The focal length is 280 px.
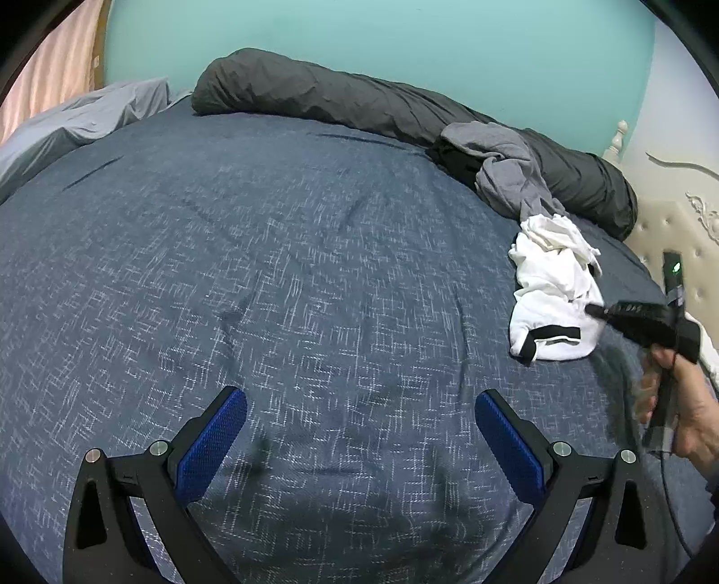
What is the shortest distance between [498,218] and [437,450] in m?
0.484

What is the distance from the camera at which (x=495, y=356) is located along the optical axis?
0.230 m

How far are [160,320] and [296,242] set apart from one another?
5.87 inches

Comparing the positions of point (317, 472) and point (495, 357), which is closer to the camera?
point (317, 472)

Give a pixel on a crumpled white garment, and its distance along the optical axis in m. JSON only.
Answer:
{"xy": [548, 287], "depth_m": 0.286}

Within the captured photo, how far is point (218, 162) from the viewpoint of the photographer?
37.7 centimetres

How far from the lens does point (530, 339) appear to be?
9.30 inches

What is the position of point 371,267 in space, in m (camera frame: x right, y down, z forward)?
(0.011, -0.037, 0.268)

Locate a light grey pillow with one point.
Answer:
[90, 117]

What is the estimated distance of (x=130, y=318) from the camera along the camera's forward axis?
0.160m

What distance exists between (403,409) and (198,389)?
0.138 metres

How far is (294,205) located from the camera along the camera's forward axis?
0.315 meters

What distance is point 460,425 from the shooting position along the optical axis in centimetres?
18.1

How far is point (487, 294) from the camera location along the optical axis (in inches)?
11.39

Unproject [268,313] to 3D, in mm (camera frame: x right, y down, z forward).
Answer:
(-70, 5, 203)

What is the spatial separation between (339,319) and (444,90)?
3.588 feet

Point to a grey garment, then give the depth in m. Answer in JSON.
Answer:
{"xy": [503, 165], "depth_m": 0.522}

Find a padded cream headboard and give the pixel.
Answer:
[674,234]

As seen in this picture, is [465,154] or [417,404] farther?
[465,154]

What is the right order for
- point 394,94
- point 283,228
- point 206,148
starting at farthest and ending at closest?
point 394,94, point 206,148, point 283,228

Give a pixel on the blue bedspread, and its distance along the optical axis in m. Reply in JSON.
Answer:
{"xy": [269, 269], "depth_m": 0.232}

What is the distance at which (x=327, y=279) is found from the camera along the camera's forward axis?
0.244 meters

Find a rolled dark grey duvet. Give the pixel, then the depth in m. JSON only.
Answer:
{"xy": [314, 94], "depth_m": 0.632}
